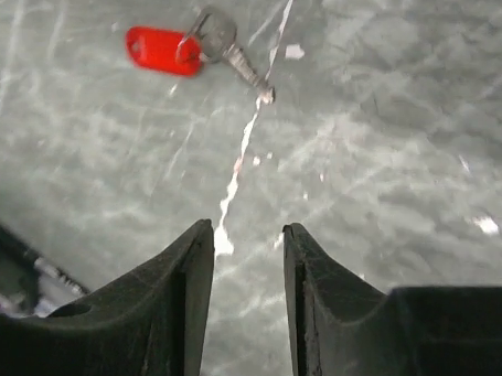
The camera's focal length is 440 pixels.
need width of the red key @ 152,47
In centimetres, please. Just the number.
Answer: 2.0
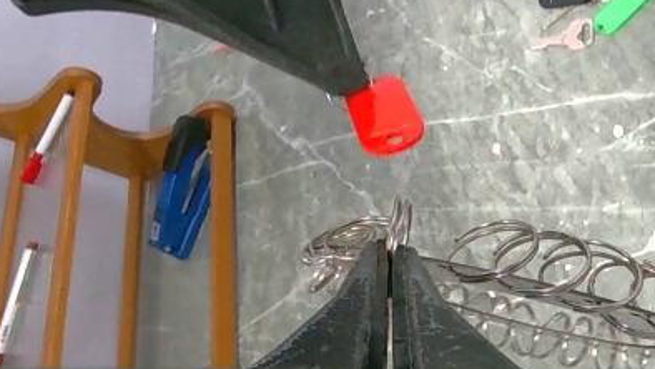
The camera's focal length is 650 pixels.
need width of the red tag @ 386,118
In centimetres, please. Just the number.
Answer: 2.1
